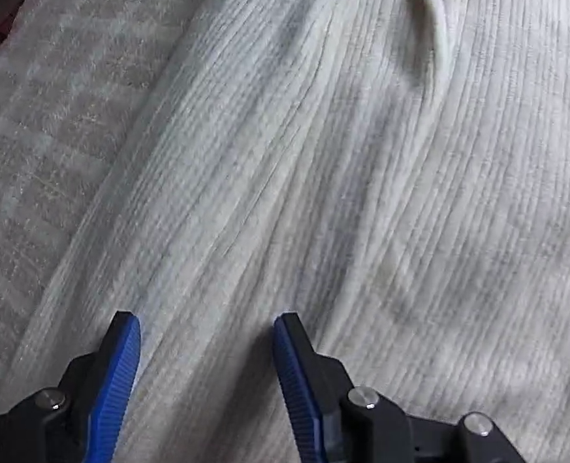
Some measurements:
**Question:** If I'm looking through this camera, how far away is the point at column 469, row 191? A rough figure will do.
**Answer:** 13 centimetres

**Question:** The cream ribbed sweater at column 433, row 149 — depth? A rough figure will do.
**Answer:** 13 centimetres

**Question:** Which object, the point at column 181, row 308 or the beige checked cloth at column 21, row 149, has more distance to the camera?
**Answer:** The beige checked cloth at column 21, row 149

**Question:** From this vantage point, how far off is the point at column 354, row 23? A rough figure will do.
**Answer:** 15 centimetres

